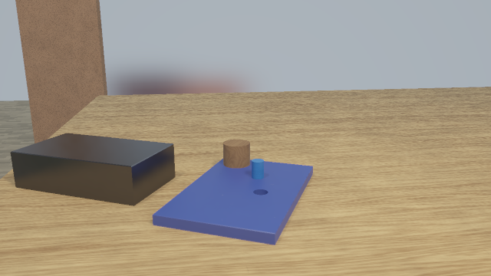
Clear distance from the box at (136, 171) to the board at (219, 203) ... 39 millimeters
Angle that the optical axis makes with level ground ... 15 deg
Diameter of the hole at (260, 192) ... 16 millimeters
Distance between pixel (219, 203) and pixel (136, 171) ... 93 millimeters
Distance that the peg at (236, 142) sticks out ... 28 millimeters
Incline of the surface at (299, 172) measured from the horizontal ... 0 deg
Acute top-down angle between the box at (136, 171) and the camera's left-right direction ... 19 deg
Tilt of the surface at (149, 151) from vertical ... 89 deg
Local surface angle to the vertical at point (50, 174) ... 0 deg
